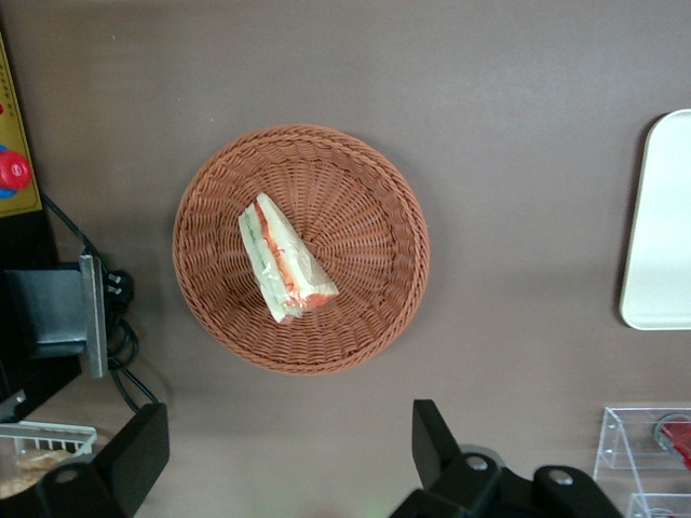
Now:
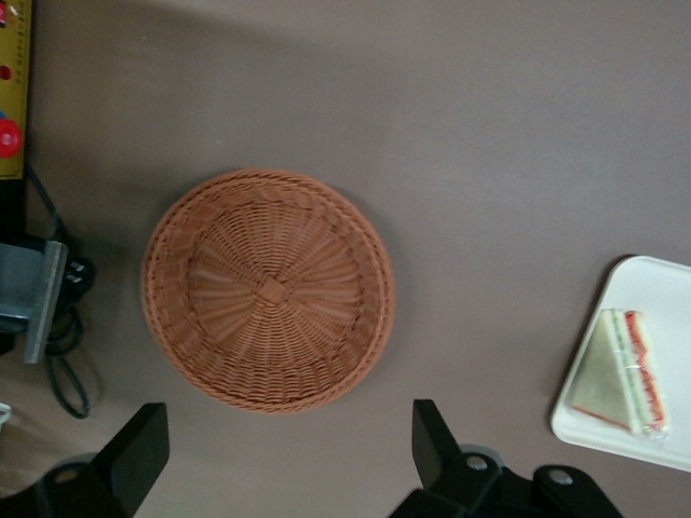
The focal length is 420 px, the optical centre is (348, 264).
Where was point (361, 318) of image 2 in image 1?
[397, 256]
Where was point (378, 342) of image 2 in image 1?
[421, 273]
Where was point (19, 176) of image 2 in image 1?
[39, 206]
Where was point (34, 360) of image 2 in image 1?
[100, 374]
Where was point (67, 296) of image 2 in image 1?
[114, 309]
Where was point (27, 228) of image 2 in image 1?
[60, 256]
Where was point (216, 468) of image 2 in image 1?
[297, 441]
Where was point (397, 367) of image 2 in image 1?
[447, 297]
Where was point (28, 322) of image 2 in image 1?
[86, 341]
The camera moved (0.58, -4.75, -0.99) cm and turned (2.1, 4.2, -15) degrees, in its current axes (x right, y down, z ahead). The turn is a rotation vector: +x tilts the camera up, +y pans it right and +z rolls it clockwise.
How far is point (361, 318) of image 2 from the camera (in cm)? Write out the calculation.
Same point in image 1: (397, 256)
Lens distortion: small
Without the rotation = (397, 256) rotated by (-2.1, -4.2, 15) degrees = (365, 280)
Disparity in y = 280 - 318 = -38 px
Pixels from centre = 280 - 264 = 16 px
Depth = (focal length * move down - pixels from centre * move ahead) / disparity = (420 * (-4.75) - 16 * (-0.99)) / (-38) = (-1995 - (-15.84)) / (-38) = -1979.16 / (-38) = 52.1 cm
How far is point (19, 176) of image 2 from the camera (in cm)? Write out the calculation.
Same point in image 1: (39, 206)
Lens distortion: small
Without the rotation = (39, 206) rotated by (-2.1, -4.2, 15) degrees = (17, 133)
Disparity in y = 133 - 176 = -43 px
Pixels from centre = 133 - 264 = -131 px
Depth = (focal length * move down - pixels from centre * move ahead) / disparity = (420 * (-4.75) - (-131) * (-0.99)) / (-43) = (-1995 - 129.69) / (-43) = -2124.69 / (-43) = 49.4 cm
